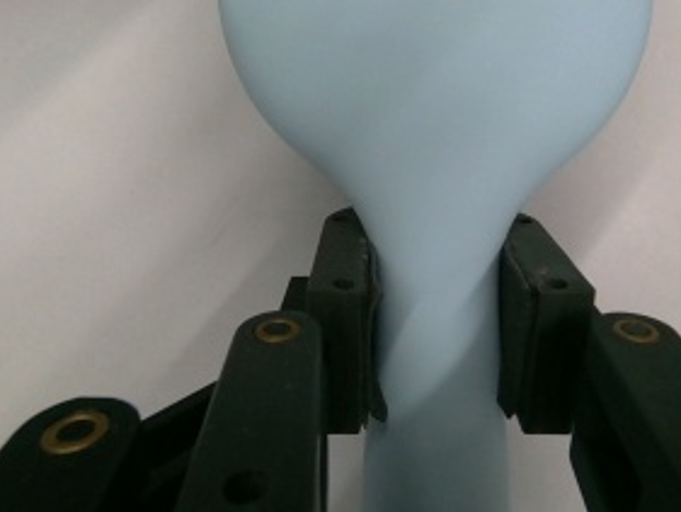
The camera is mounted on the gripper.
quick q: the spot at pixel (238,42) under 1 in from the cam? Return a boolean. false
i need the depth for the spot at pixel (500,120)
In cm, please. 7.3 cm
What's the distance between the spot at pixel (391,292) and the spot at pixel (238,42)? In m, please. 0.043 m
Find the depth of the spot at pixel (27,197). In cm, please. 13.3 cm
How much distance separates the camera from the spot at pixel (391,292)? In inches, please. 3.2 in
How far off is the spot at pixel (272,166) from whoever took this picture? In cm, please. 13.4 cm
